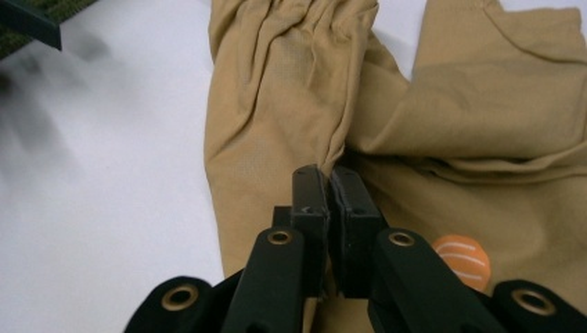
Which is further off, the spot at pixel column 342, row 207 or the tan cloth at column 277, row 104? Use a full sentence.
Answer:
Of the spot at pixel column 342, row 207 and the tan cloth at column 277, row 104, the one sitting further away is the tan cloth at column 277, row 104.
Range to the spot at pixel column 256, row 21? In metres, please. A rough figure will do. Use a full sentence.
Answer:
The spot at pixel column 256, row 21 has a depth from the camera of 0.18 m.
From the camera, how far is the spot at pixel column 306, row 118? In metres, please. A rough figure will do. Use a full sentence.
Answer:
The spot at pixel column 306, row 118 lies at roughly 0.13 m from the camera.
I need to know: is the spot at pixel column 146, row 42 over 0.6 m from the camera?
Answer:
no
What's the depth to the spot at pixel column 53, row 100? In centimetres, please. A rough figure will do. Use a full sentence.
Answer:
Seen from the camera, the spot at pixel column 53, row 100 lies at a depth of 24 cm.
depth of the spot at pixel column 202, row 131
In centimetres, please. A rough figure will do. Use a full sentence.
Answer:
Relative to the camera, the spot at pixel column 202, row 131 sits at a depth of 19 cm.
